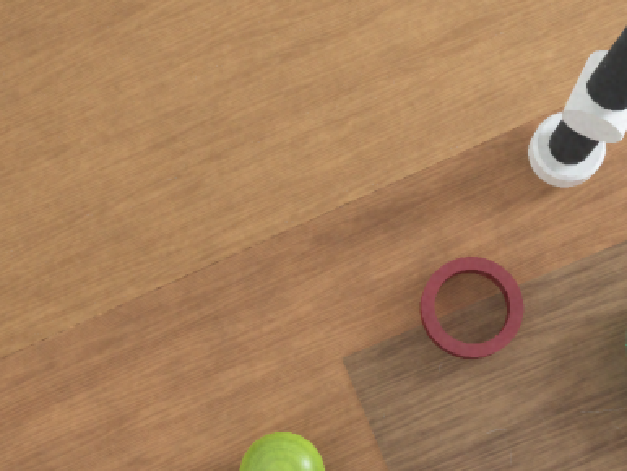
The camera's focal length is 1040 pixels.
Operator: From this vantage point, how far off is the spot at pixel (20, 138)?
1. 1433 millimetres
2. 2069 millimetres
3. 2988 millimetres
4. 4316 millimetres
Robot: 2
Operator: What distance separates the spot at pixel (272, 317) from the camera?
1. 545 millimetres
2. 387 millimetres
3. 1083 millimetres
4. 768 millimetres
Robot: 3
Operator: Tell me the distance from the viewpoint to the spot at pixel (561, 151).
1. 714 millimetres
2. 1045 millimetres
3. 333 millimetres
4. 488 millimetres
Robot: 2
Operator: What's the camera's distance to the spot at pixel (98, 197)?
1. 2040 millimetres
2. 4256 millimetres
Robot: 1
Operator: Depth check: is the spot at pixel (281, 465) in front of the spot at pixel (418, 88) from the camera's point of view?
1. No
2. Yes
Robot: 2
